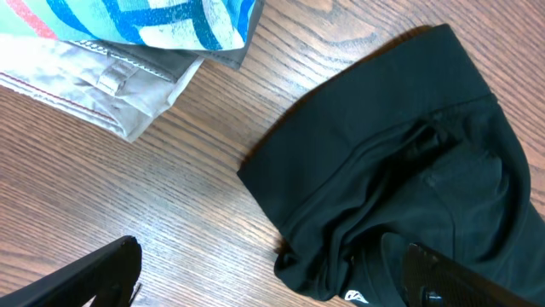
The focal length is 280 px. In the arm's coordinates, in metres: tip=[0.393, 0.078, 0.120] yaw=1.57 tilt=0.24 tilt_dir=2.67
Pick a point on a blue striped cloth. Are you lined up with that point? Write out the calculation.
Blue striped cloth: pixel (162, 20)
Where the gripper would land: (255, 161)
Offset right in the picture ≈ -0.041 m
Offset up in the picture ≈ 0.081 m
Picture right, in the arm's axes = (cos(yaw), sin(yaw)) = (cos(1.57), sin(1.57)) = (0.001, 1.000)
Picture up, in the arm's axes = (-sin(yaw), cos(yaw)) = (-1.000, 0.001)
Move = offset right × picture right + offset up × picture up = -0.041 × (0.001, 1.000) + 0.081 × (-1.000, 0.001) = (-0.081, -0.041) m
New position = tip + move = (0.393, 0.078) + (-0.081, -0.041) = (0.312, 0.037) m
Distance to move = √((-0.081)² + (-0.041)²) = 0.091 m
Lined up (within 0.02 m)? 0.091 ≥ 0.02, so no
